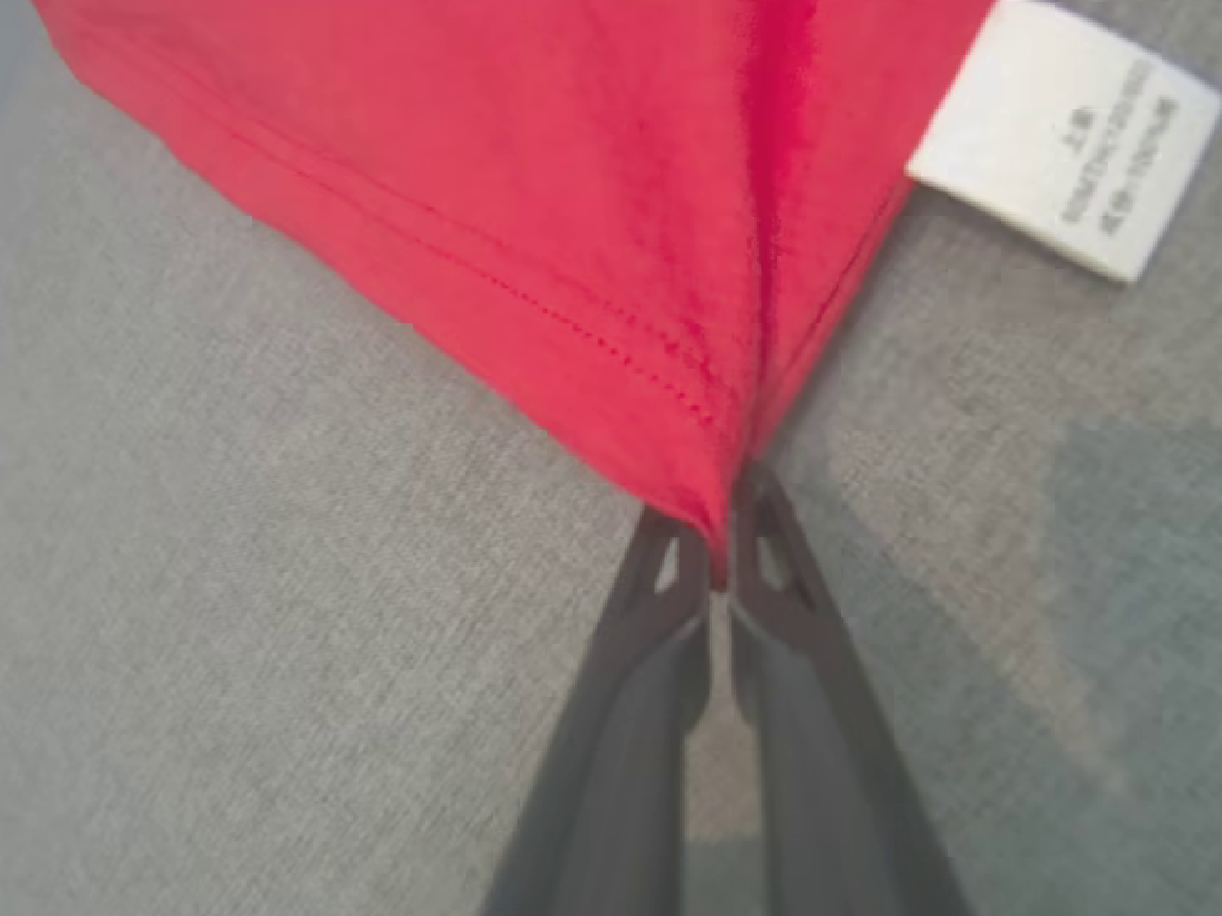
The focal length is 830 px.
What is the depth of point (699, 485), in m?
0.101
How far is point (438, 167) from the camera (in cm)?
13.7
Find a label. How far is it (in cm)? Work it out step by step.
Location: (1064, 136)
Endpoints: (958, 76), (1183, 194)
Size in pixels = sqrt((1183 - 958)^2 + (194 - 76)^2) = 254 px
Actual size ≈ 3.0 cm
Depth = focal length * actual size / size in pixels = 830 * 3.0 / 254 = 9.8 cm
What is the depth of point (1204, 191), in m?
0.107
